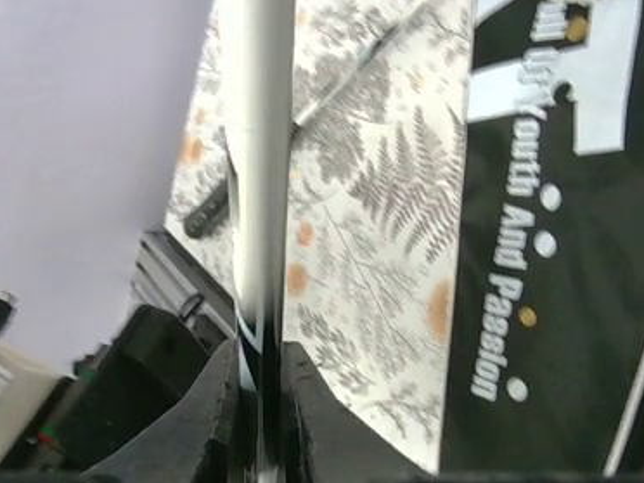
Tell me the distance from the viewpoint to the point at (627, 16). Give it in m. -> 0.336
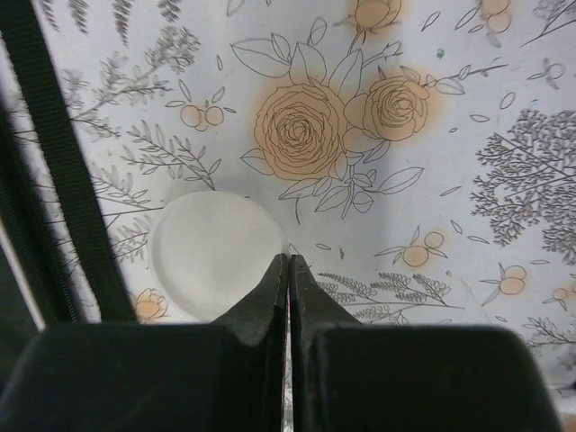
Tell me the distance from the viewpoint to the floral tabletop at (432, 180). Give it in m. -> 0.153
